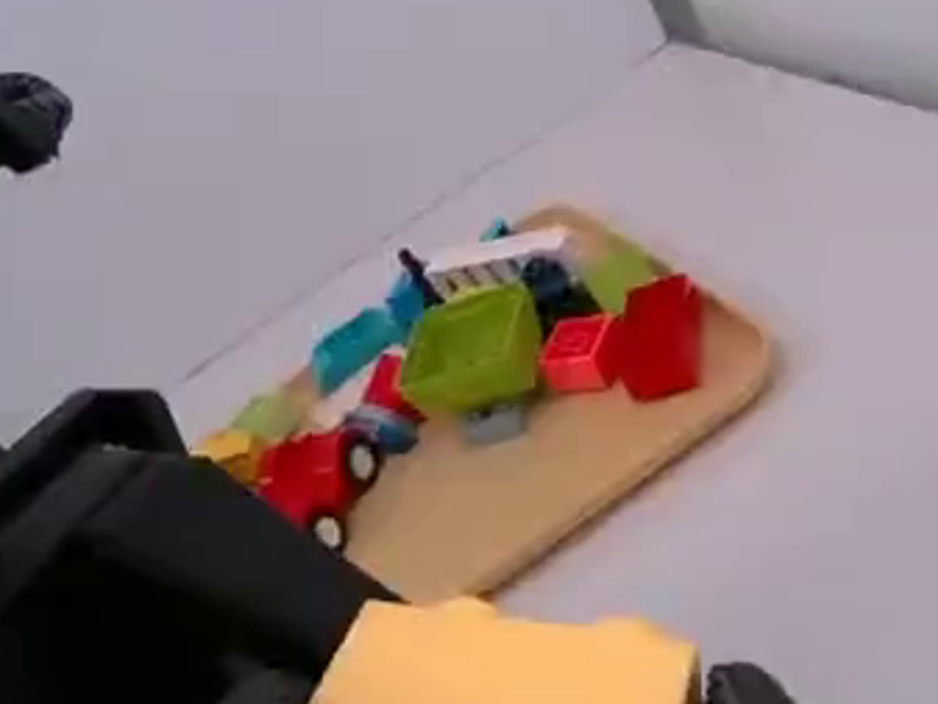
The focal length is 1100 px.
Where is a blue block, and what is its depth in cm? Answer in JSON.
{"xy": [354, 343], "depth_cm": 65.2}
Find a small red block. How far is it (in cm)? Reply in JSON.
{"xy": [658, 329], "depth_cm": 51.0}
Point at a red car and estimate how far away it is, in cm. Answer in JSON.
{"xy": [318, 471], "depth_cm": 54.6}
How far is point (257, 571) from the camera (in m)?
0.126
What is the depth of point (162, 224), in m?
0.760
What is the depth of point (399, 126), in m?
0.793
